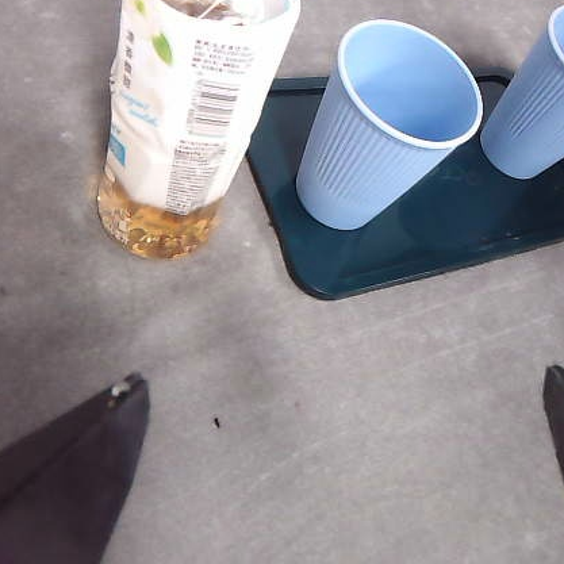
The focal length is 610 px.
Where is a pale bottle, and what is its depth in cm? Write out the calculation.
Position in the image: (196, 77)
Opposite edges: (111, 74), (267, 92)
Size in pixels = sqrt((267 - 111)^2 + (92 - 74)^2) = 157 px
True size: about 6.2 cm
Depth = focal length * true size / size in pixels = 610 * 6.2 / 157 = 24.1 cm
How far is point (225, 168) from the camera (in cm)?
27.7
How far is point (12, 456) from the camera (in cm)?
8.9
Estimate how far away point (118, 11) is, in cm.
40.8
